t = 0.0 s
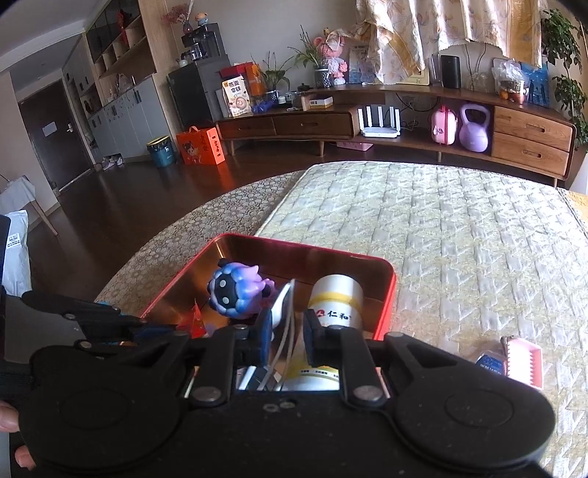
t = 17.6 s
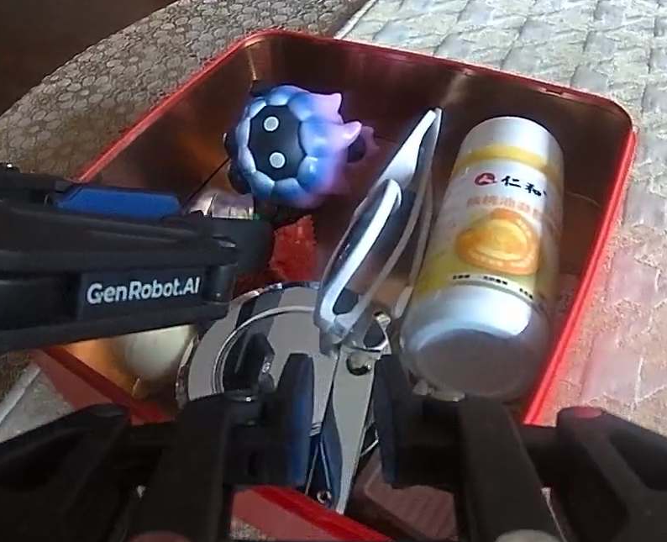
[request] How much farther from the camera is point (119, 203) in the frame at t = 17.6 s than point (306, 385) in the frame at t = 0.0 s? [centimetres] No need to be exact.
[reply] 7 centimetres
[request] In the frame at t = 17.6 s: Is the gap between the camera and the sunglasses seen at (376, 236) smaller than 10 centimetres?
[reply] No
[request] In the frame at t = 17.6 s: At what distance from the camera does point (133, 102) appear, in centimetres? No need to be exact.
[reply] Approx. 38 centimetres
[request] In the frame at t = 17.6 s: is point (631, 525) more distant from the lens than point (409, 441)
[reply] No
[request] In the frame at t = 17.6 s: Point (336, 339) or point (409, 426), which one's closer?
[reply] Point (409, 426)
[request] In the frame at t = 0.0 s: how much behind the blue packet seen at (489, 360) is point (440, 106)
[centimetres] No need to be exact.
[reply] Approx. 106 centimetres
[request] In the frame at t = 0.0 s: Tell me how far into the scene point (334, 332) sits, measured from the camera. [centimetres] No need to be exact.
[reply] Approx. 10 centimetres
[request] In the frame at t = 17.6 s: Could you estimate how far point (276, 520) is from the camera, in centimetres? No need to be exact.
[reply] Approx. 15 centimetres
